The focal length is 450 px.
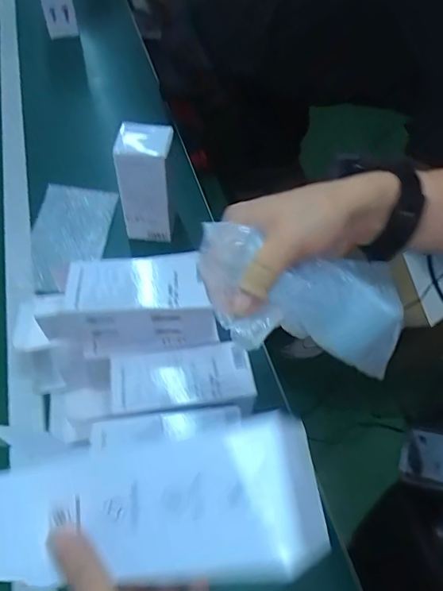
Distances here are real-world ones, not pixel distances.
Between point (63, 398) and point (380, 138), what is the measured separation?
3.311 ft

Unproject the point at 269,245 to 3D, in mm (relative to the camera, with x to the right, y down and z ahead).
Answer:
(32, -33, 300)

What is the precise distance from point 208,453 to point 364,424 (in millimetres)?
577

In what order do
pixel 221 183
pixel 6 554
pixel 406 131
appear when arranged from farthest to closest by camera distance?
1. pixel 221 183
2. pixel 406 131
3. pixel 6 554

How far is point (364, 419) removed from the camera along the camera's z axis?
2.480ft

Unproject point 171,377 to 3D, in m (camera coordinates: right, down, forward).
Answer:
(-0.057, 0.095, 0.518)

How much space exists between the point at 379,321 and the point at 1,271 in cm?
119.3

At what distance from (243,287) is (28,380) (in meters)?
0.378

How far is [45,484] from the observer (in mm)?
275

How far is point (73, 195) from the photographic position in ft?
2.442

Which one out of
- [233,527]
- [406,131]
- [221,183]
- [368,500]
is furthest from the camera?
[221,183]

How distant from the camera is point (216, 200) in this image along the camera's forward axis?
158.7 centimetres

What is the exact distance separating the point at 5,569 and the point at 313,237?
0.281 m

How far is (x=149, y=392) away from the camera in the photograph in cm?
50.7

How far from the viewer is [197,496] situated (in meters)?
0.242

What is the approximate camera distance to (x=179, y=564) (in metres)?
0.231

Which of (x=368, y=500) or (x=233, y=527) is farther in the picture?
(x=368, y=500)

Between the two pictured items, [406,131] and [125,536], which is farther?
[406,131]

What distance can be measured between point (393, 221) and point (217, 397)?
273 millimetres

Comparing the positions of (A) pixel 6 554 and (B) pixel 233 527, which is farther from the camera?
(A) pixel 6 554

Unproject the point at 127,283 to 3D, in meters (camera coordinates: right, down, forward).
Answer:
(-0.104, -0.013, 0.494)

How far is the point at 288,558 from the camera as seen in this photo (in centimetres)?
22.0

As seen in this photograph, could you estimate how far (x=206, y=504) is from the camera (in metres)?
0.239
